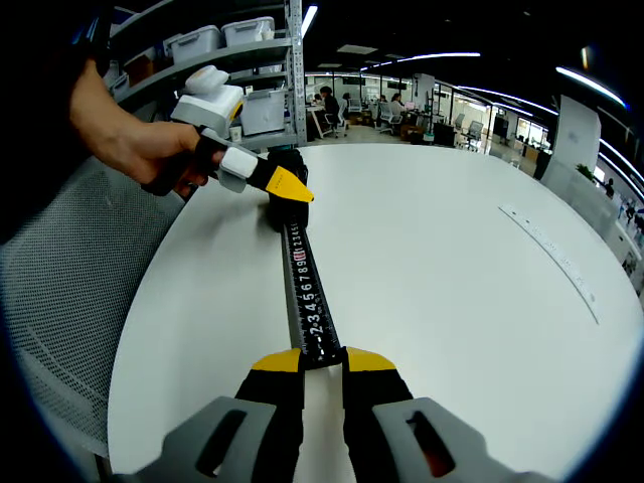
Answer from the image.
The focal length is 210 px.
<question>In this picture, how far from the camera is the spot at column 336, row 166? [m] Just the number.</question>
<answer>0.426</answer>
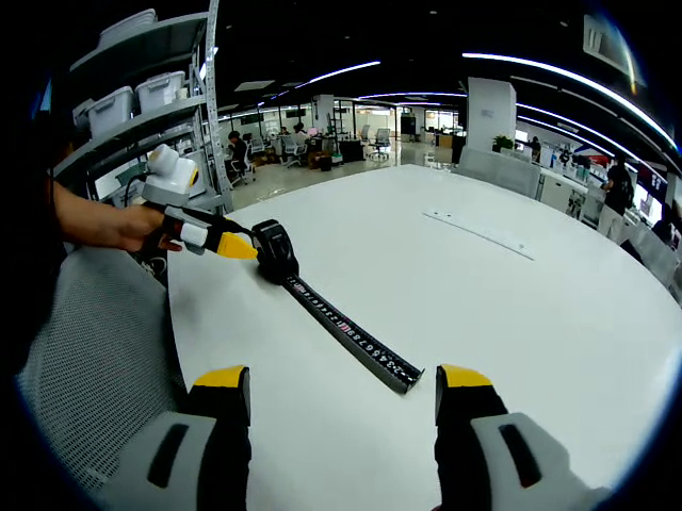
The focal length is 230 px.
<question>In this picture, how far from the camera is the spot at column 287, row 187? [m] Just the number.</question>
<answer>3.431</answer>
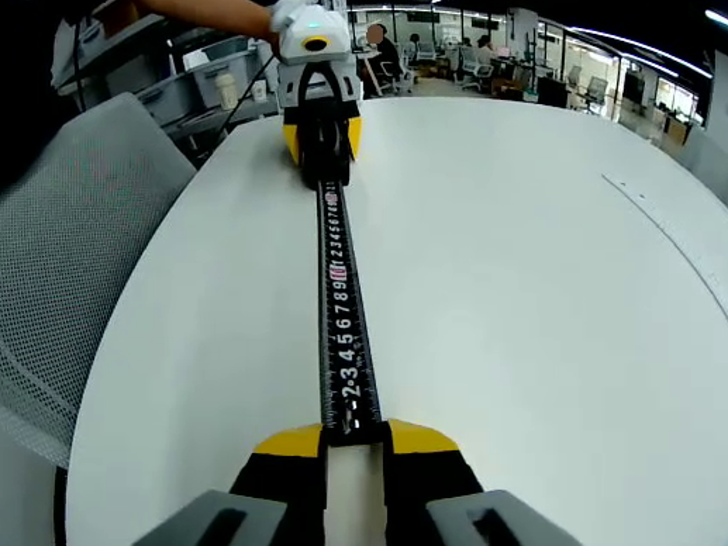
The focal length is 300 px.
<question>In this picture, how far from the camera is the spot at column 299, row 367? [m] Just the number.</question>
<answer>0.148</answer>
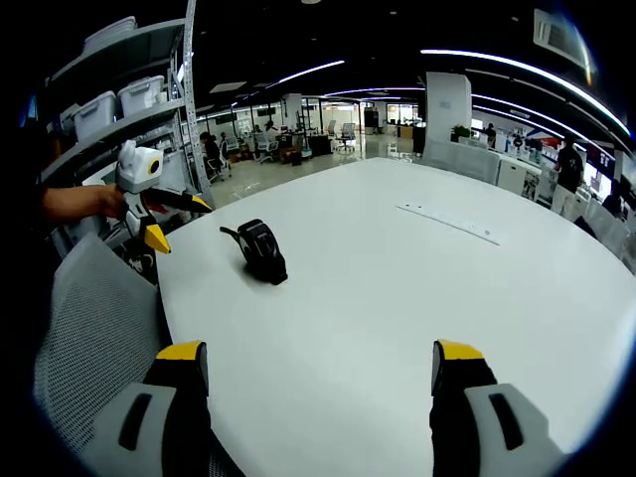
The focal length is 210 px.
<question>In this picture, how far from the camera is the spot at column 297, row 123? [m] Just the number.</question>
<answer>4.967</answer>
